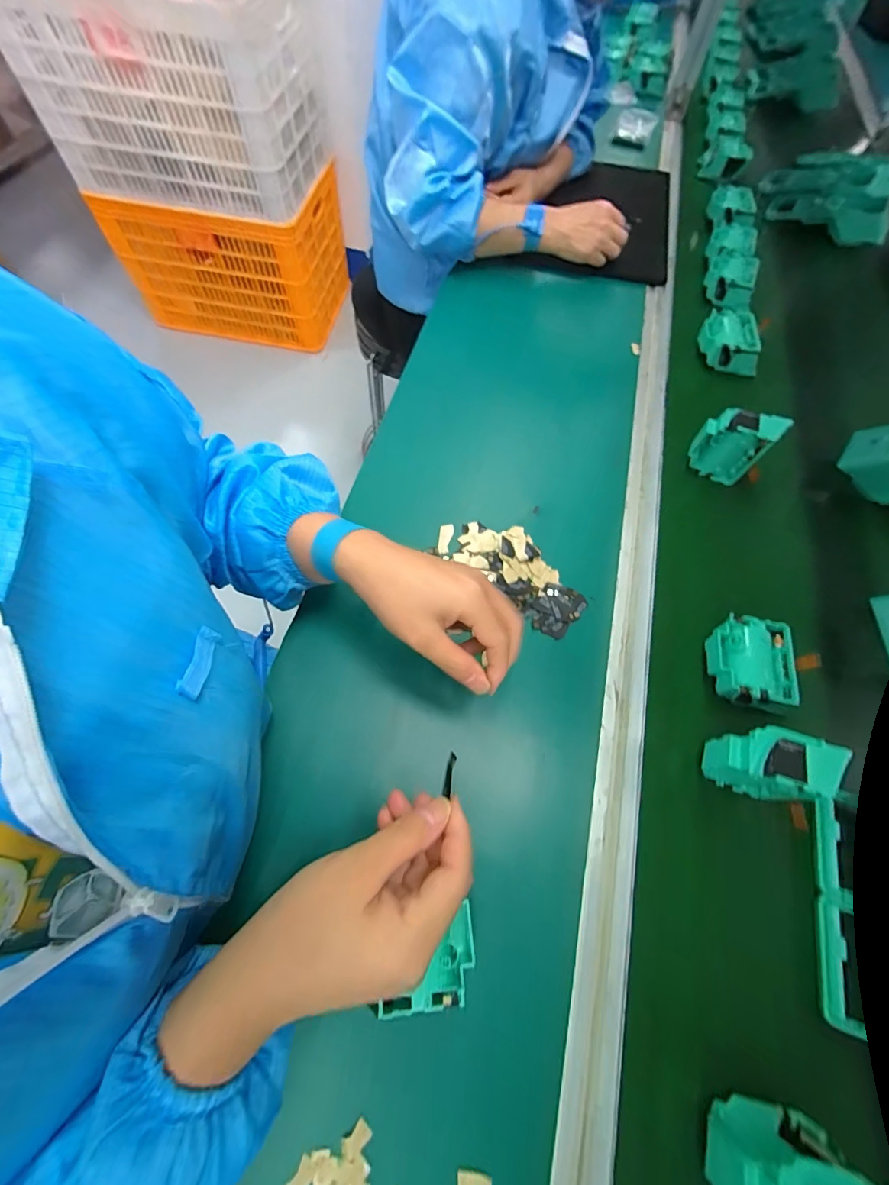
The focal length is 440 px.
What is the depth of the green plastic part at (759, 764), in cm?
35.2
